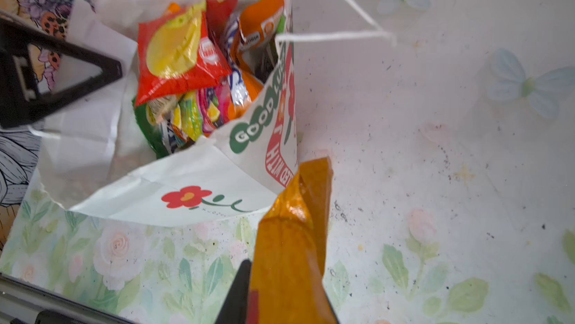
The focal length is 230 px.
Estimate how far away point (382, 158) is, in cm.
35.7
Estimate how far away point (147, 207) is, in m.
0.189
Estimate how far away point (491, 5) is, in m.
0.382
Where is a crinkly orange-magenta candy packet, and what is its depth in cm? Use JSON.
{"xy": [288, 302], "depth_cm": 6.2}
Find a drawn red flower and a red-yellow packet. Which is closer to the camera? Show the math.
Drawn red flower: at (187, 197), depth: about 20.1 cm
Red-yellow packet: at (184, 64), depth: about 18.0 cm
Depths: 18.0 < 20.1
Closer to the camera: red-yellow packet
